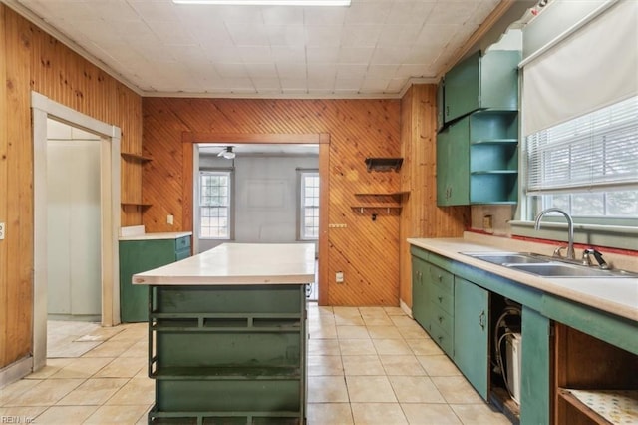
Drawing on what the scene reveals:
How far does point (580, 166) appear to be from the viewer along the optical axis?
2289 millimetres

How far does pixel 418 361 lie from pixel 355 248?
1834mm

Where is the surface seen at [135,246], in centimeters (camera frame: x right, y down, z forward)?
(-217, 41, 372)

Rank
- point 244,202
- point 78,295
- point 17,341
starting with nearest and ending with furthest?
point 17,341 → point 78,295 → point 244,202

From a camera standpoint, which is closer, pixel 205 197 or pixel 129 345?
pixel 129 345

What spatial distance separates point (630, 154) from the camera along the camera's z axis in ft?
6.27

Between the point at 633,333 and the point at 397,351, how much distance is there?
2083 mm

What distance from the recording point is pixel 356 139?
4359 millimetres

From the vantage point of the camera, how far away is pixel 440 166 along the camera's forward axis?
147 inches

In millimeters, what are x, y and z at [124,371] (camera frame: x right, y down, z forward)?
(-1633, 1332, 2641)

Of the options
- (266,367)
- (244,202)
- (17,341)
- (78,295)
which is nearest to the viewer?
(266,367)

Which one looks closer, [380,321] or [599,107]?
[599,107]

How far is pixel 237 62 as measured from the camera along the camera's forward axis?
341 cm

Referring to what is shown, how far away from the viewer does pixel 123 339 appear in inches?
130

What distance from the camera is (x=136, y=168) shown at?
13.7 ft

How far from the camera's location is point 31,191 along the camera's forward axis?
2.60 metres

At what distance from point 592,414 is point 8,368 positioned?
370cm

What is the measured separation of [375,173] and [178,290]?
314cm

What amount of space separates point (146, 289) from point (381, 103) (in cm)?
383

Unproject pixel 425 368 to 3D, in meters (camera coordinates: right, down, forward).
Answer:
(0.90, 1.32, 2.67)

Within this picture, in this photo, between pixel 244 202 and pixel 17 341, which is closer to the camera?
pixel 17 341

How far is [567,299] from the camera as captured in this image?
4.69 ft

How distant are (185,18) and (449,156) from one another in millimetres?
2858
